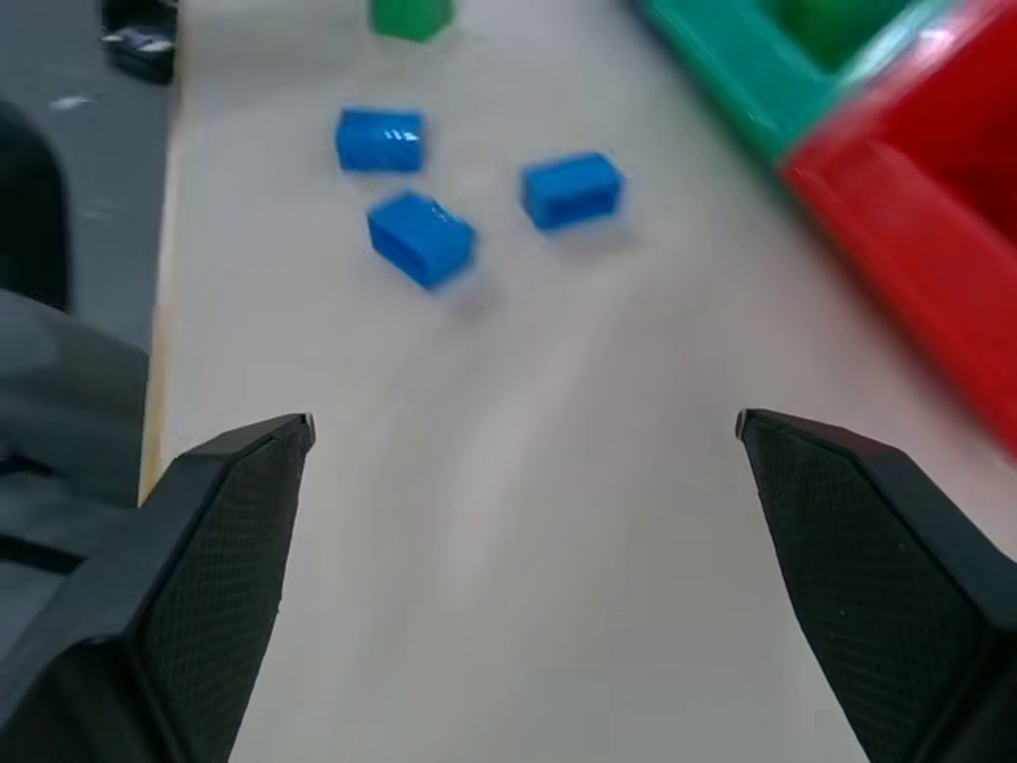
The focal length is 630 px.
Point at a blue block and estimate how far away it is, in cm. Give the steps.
Position in the image: (415, 234)
Endpoints: (379, 204), (462, 269)
Size in pixels = sqrt((462 - 379)^2 + (269 - 204)^2) = 105 px
Real size: about 3.6 cm
Distance = focal length * real size / size in pixels = 630 * 3.6 / 105 = 21.6 cm
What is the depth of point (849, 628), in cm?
7.3
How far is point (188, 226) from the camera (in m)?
0.22
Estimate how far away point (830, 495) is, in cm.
7.7
